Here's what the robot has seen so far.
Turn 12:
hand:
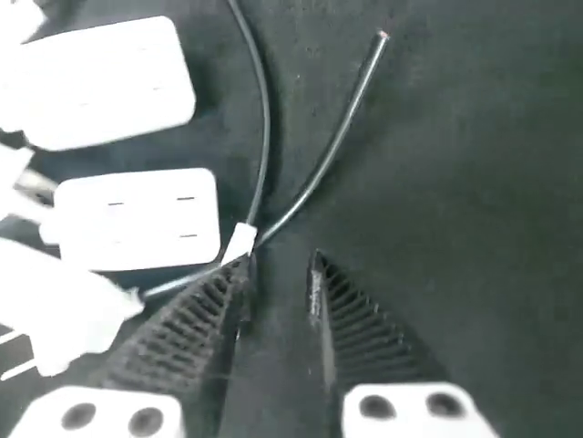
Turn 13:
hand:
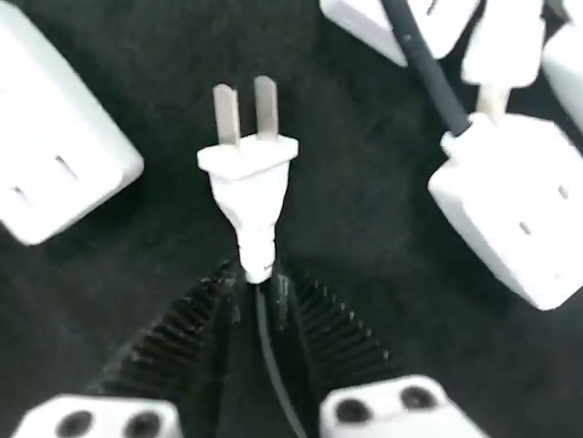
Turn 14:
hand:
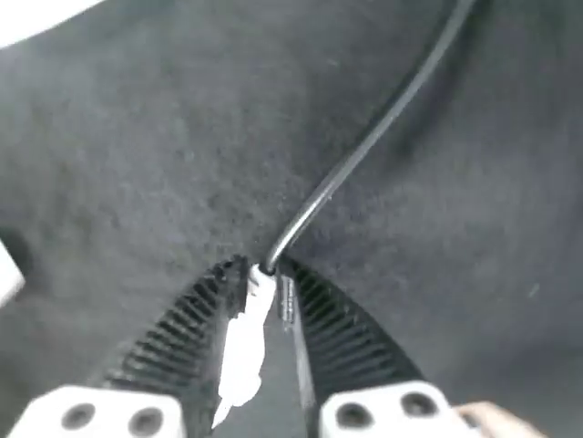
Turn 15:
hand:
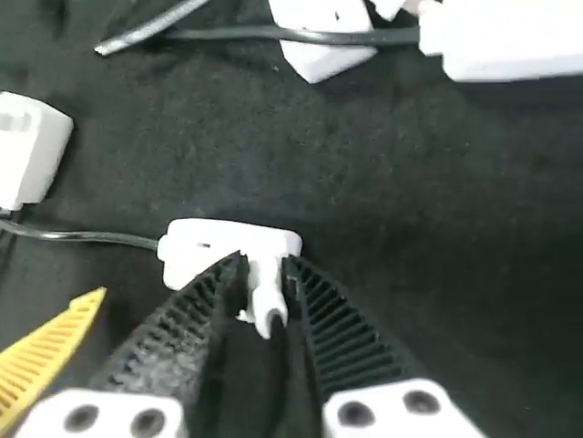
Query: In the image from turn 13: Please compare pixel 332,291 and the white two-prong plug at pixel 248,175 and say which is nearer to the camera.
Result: the white two-prong plug at pixel 248,175
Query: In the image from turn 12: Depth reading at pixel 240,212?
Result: approx. 0.151 m
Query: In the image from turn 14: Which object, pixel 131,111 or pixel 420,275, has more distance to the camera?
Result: pixel 420,275
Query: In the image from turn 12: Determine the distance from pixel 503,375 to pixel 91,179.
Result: approx. 0.164 m
